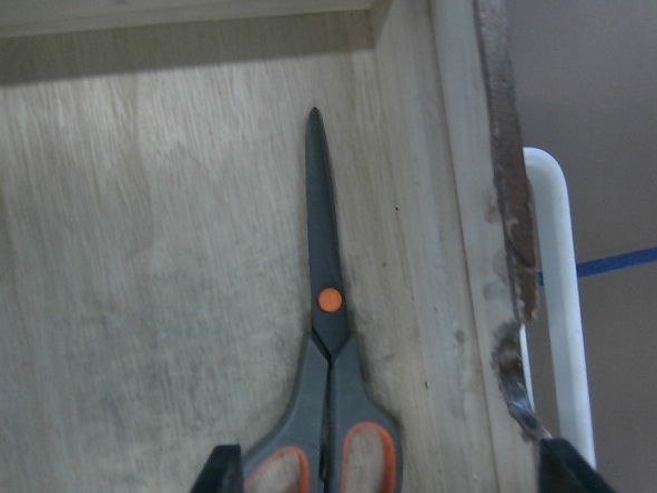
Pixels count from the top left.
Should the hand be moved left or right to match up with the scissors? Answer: Left.
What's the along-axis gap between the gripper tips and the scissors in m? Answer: 0.05 metres.
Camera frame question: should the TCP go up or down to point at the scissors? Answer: Down.
